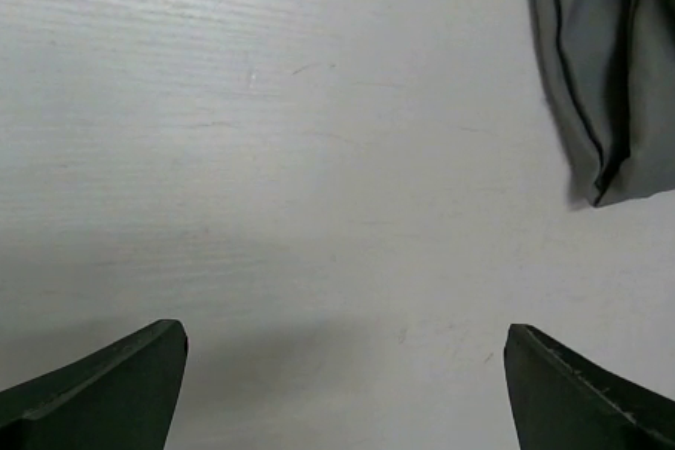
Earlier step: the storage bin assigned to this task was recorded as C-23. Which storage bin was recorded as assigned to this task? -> The storage bin recorded for this task was C-23.
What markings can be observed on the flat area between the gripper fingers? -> Small scratches and scuff marks
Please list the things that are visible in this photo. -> A folded grey cloth, a pale scuffed surface and two dark gripper fingers are visible.
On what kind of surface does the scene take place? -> A flat, pale surface
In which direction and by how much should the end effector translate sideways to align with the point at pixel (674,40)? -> About 14.5 cm to the right, I think.
